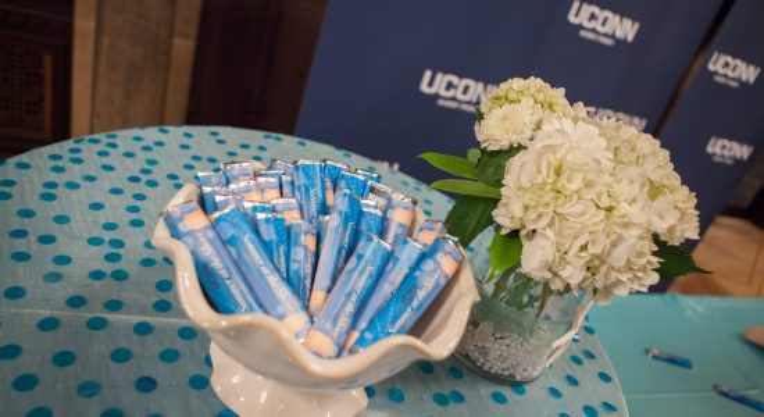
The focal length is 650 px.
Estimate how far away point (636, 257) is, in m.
0.556
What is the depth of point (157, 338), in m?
0.630
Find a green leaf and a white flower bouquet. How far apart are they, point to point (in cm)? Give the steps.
Green leaf: at (467, 188), depth ≈ 63.7 cm
White flower bouquet: at (568, 198), depth ≈ 54.8 cm
Gap in the image plane ≈ 7.5 cm
Depth gap = 63.7 - 54.8 = 8.9 cm
Distance = √(gap in the image plane² + depth gap²) = √(7.5² + 8.9²) = 11.6 cm
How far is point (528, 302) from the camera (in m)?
0.671
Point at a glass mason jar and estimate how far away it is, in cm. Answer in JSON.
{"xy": [520, 327], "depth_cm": 67.3}
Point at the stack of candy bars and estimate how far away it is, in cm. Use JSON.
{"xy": [314, 252], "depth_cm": 56.6}
